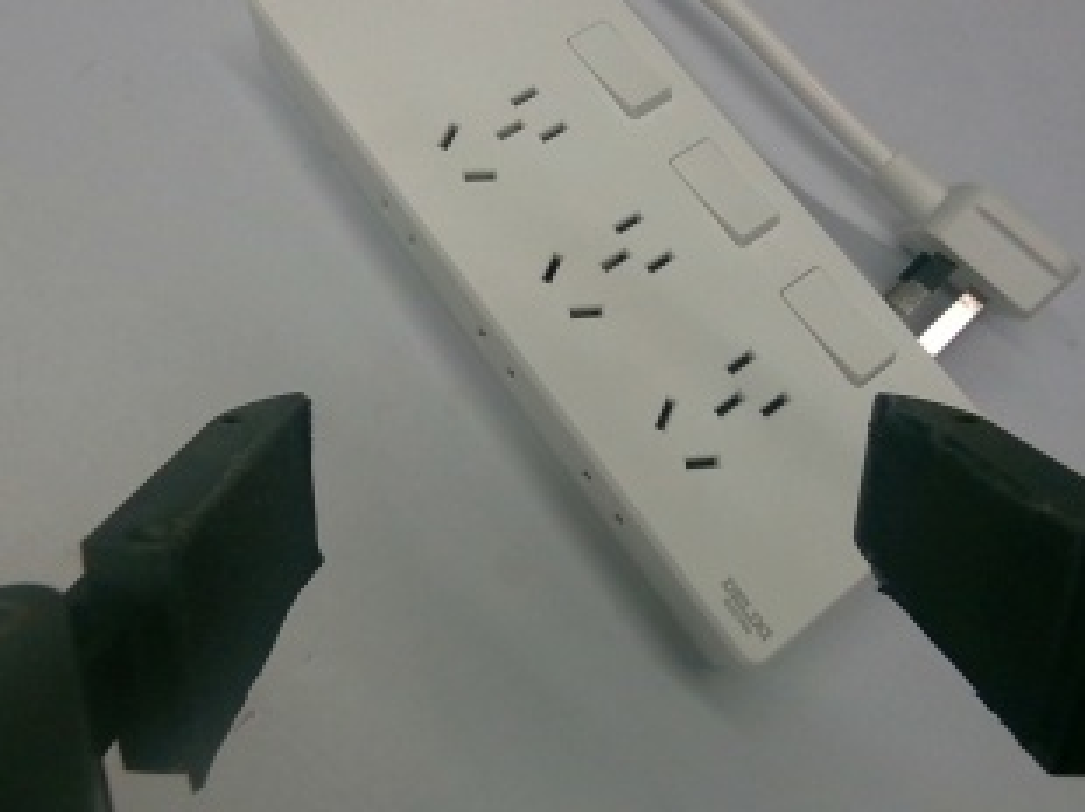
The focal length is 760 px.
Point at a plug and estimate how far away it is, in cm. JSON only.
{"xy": [967, 225], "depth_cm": 18.7}
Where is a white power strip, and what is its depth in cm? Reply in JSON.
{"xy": [691, 337], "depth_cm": 18.1}
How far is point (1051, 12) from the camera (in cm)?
25.2
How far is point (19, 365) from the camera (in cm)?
19.2
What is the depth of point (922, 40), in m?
0.244
